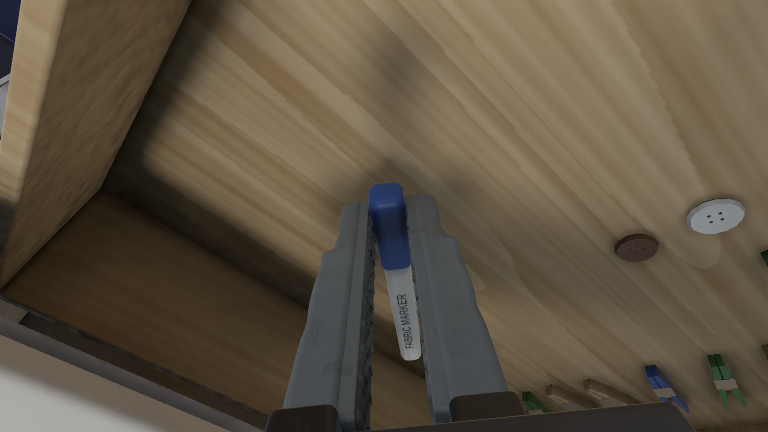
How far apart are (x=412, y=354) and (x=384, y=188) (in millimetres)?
121

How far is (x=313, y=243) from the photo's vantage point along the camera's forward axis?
12.25 inches

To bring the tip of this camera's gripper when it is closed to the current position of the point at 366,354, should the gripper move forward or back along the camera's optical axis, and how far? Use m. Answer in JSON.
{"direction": "back", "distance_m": 0.069}

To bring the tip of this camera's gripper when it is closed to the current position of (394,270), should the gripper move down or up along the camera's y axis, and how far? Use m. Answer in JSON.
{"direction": "down", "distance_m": 0.023}

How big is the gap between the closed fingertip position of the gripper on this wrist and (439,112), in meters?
0.074

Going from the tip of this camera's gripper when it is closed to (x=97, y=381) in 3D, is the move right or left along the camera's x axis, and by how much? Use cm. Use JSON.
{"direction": "left", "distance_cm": 9.8}

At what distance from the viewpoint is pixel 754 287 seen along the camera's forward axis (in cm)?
25.8

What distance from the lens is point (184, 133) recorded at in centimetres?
25.7

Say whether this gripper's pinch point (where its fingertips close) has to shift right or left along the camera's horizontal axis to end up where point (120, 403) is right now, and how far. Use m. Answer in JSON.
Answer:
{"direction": "left", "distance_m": 0.088}

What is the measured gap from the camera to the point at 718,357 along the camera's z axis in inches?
12.27

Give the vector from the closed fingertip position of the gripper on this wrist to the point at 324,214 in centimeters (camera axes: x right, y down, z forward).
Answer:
(-4.3, -0.1, 11.7)

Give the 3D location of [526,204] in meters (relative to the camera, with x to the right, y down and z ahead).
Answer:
(0.084, -0.007, 0.245)

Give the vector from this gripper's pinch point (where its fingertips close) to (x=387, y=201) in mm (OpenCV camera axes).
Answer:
(-1, -6, -16)

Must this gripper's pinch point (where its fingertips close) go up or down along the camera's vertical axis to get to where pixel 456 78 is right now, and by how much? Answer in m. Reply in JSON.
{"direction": "up", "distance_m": 0.066}

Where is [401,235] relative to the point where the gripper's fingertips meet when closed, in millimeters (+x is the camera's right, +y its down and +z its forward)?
(4, 7, -5)

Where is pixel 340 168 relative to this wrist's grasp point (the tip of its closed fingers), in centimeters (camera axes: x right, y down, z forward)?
(-2.9, -2.9, 8.5)

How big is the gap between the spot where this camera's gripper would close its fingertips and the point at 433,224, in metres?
0.033

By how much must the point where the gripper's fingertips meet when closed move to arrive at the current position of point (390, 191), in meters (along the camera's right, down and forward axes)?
(0.000, -0.009, -0.014)
